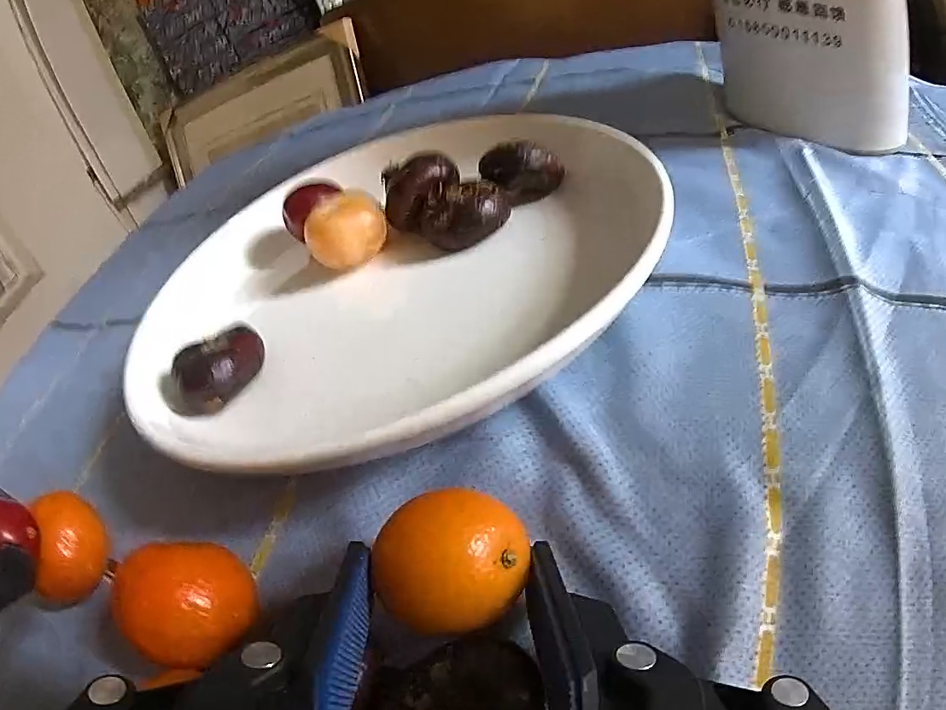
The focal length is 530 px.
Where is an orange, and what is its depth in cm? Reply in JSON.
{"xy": [449, 560], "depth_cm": 10.7}
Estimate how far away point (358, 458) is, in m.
0.143
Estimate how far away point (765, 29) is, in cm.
19.7
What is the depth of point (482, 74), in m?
0.469
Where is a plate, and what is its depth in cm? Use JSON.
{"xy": [533, 372], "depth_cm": 13.2}
